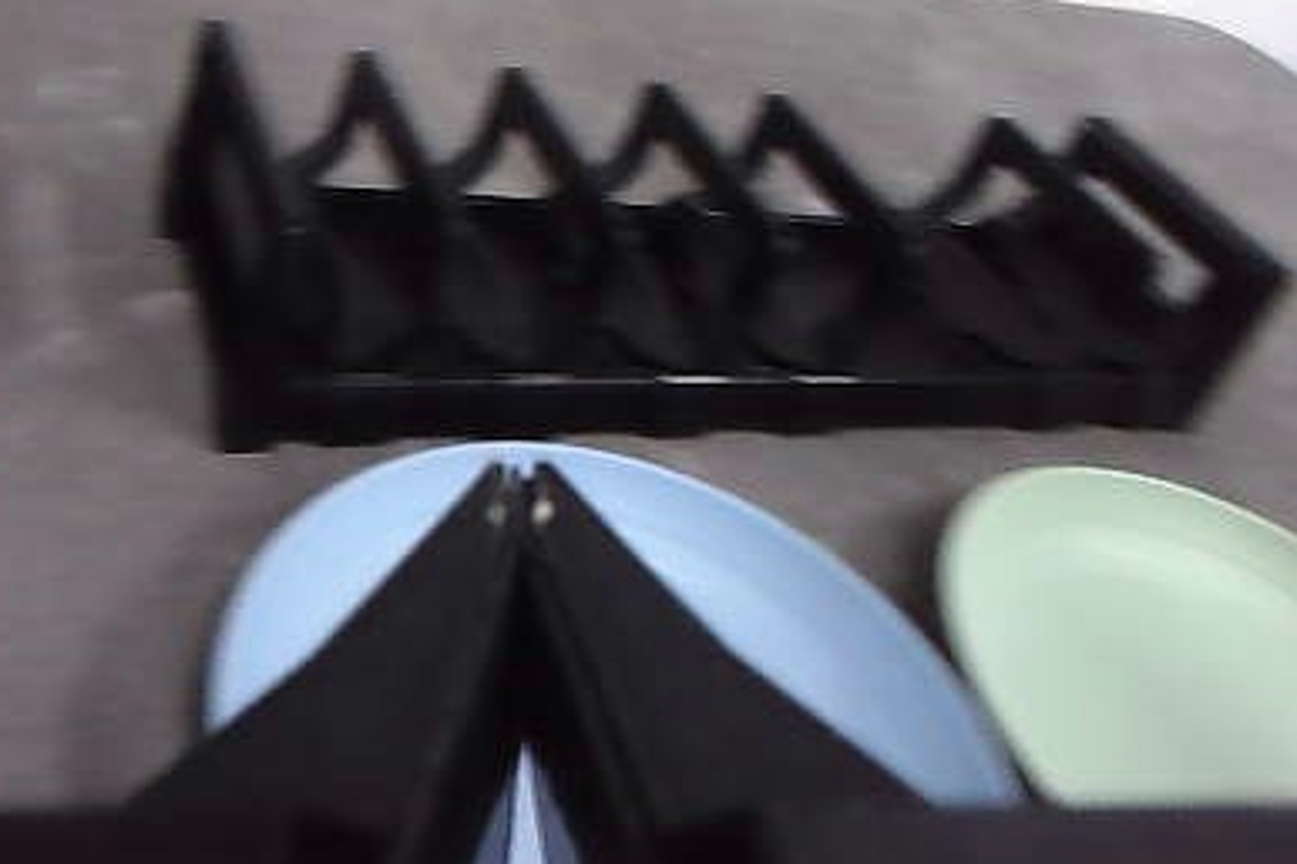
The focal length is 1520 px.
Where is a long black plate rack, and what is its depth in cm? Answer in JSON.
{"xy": [1066, 287], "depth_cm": 62.2}
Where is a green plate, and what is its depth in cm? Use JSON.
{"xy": [1170, 650], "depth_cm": 48.7}
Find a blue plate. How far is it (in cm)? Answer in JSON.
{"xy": [750, 576], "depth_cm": 43.4}
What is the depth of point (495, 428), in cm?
47.3
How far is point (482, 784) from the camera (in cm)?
10.4
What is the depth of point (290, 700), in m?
0.09
